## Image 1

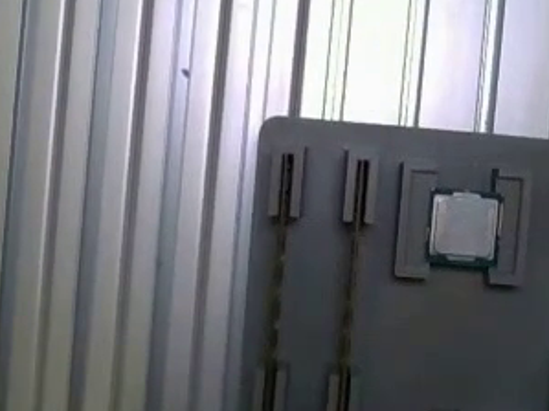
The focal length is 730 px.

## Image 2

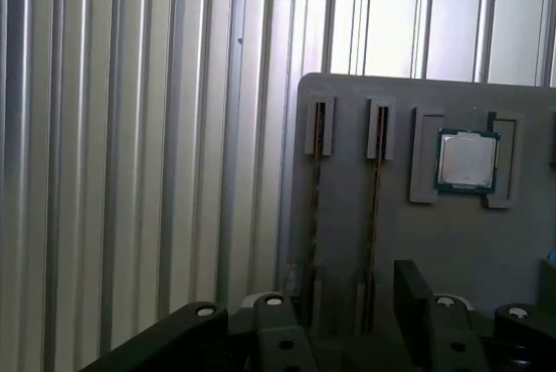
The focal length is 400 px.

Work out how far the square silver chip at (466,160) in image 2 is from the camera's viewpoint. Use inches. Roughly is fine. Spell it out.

Nine inches

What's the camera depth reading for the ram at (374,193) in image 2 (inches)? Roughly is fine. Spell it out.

Ten inches

